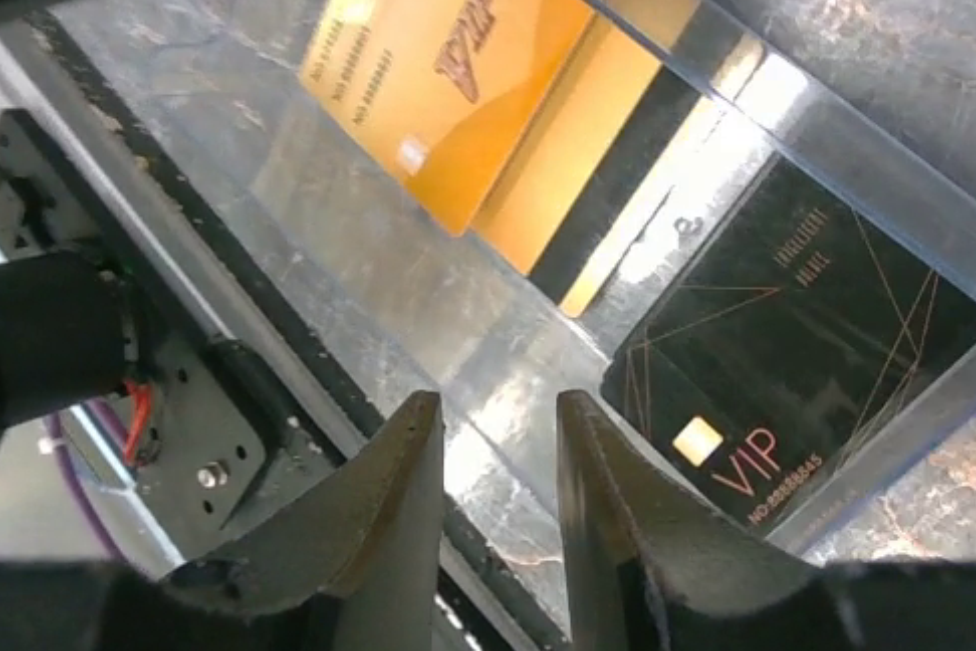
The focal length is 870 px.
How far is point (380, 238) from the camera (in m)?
0.282
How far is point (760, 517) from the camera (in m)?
0.205
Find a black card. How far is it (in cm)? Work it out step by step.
Position in the image: (804, 326)
Edge pixels: (682, 271), (878, 429)
Size in the image = sqrt((878 - 682)^2 + (429 - 271)^2) = 252 px
Real size: about 5.4 cm
Depth = focal length * real size / size in the image = 870 * 5.4 / 252 = 18.6 cm
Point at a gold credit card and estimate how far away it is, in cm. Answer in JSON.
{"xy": [450, 29], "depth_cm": 22.8}
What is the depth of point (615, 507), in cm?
9.2
